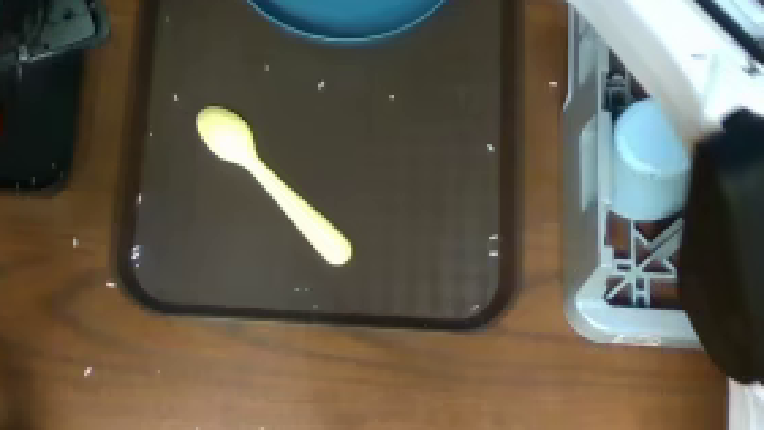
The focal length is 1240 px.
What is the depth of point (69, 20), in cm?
72.5
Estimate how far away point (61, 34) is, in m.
0.725
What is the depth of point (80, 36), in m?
0.725
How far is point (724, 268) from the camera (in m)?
0.508
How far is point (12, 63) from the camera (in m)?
0.724
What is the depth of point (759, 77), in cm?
50.9
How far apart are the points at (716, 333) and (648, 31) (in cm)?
13.5
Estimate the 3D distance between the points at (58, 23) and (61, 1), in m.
0.013
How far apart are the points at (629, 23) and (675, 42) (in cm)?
3.4
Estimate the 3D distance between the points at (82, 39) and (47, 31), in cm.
2.1
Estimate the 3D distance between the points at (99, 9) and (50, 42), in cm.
3.9
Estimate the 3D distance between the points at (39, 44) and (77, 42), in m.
0.022
